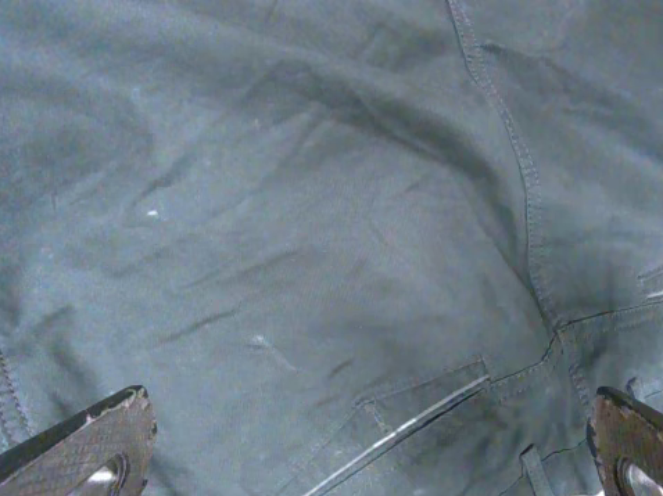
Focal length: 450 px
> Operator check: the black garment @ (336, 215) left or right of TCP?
left
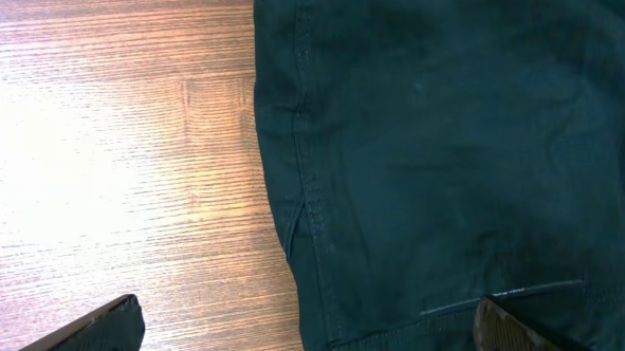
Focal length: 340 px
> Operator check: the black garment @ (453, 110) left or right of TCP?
right
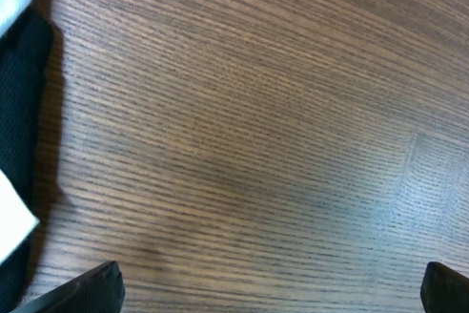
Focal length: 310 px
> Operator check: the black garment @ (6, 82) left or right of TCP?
left
